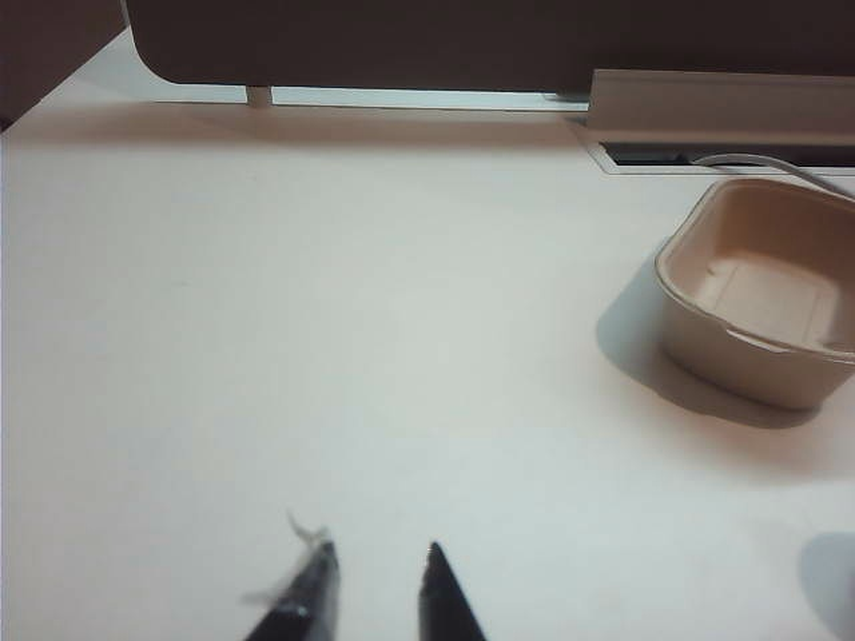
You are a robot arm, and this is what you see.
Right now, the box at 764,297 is 35.2 centimetres from the gripper tips.
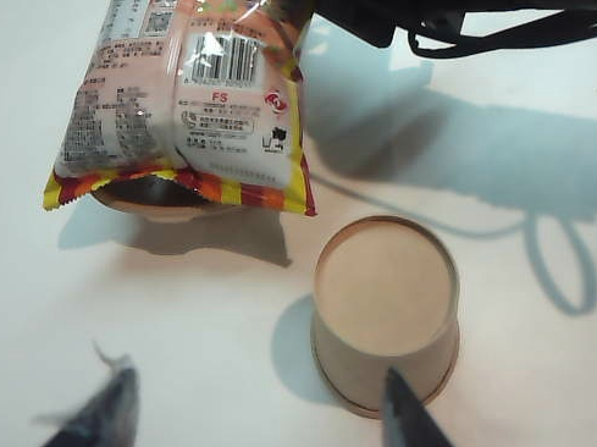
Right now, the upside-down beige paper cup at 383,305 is 11.0 centimetres from the gripper tips.
